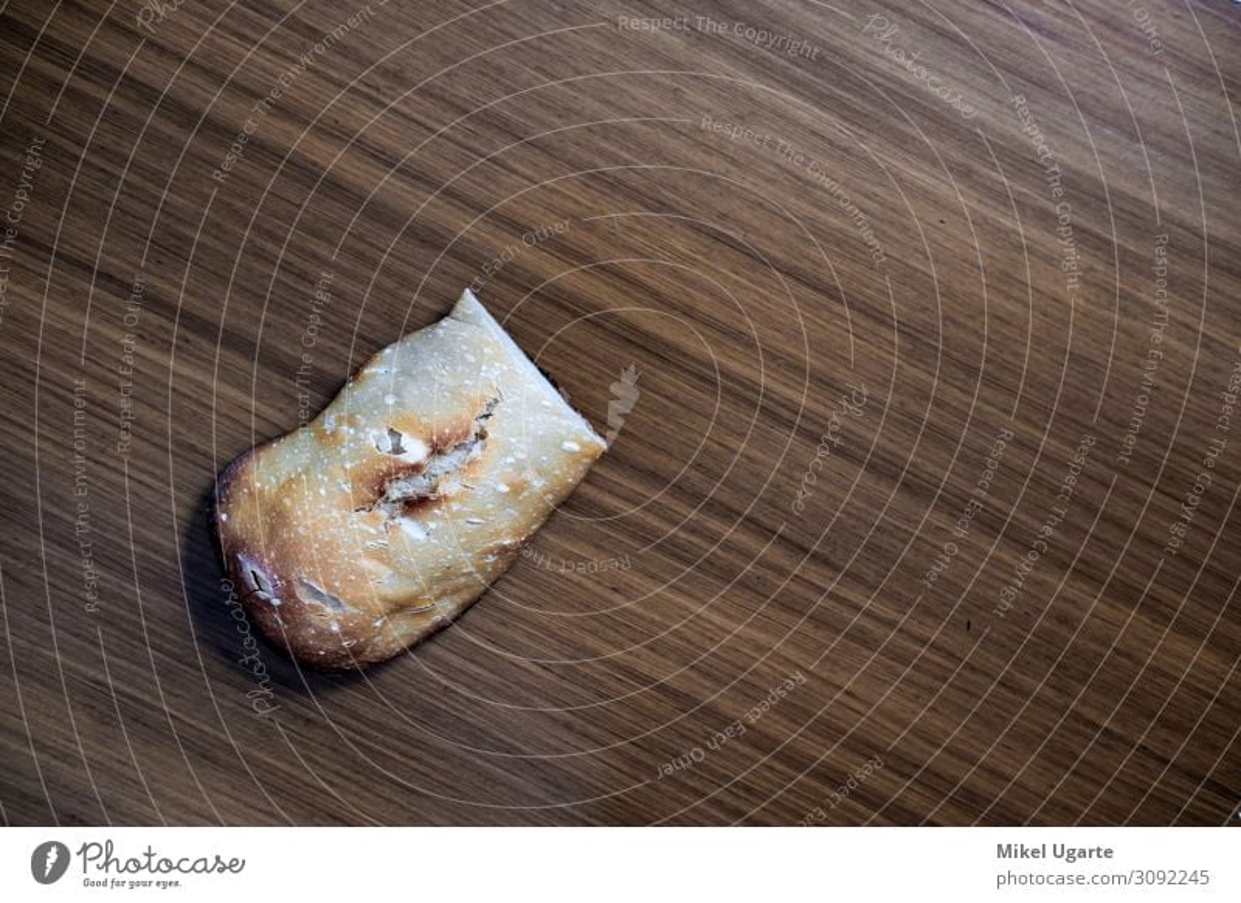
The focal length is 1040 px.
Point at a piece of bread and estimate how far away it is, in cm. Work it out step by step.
Pixel: (399, 492)
Edge pixels: (253, 616), (542, 374)
Apparent size = √((542 − 253)² + (616 − 374)²) = 377 px
Physical size ≈ 12.0 cm
Distance = focal length × physical size ÷ apparent size = 1040 × 12.0 ÷ 377 = 33.1 cm
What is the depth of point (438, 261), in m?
0.34
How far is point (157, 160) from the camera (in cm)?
34.2
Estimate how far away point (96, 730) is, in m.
0.35
